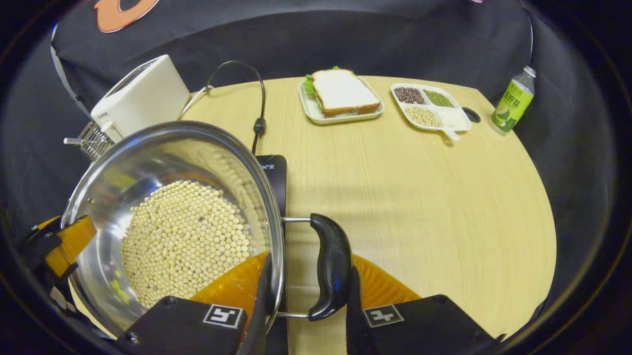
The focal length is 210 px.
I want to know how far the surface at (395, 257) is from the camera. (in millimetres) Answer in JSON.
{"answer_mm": 233}
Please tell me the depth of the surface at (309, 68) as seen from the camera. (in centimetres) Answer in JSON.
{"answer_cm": 53.5}
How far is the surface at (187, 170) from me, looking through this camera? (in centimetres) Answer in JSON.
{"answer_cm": 19.9}
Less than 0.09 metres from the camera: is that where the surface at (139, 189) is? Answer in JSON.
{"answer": false}
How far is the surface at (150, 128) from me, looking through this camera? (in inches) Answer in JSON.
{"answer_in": 6.7}
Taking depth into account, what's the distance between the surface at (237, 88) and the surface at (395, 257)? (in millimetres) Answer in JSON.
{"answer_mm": 510}
